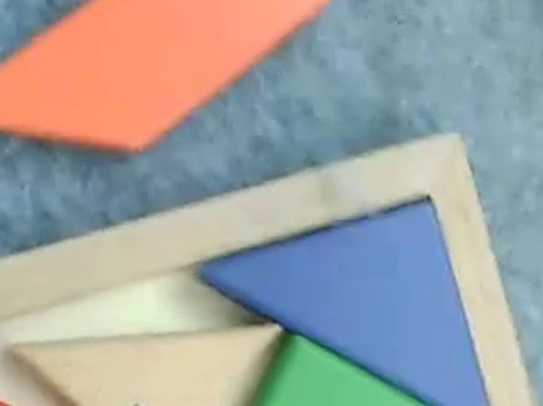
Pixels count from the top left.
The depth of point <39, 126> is 14.6 cm.
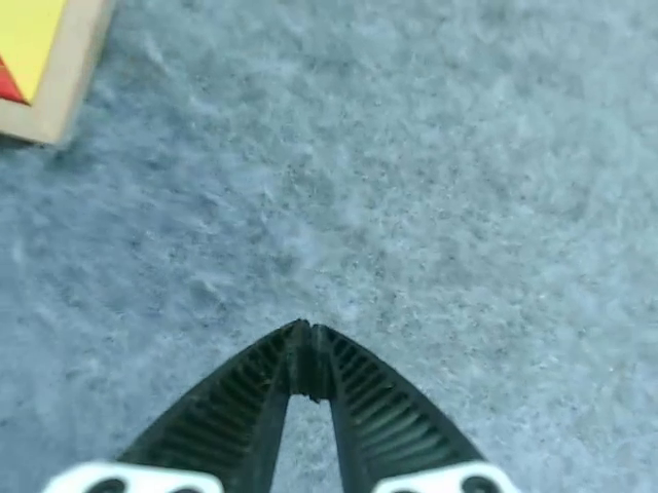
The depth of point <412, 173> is 16.3 cm.
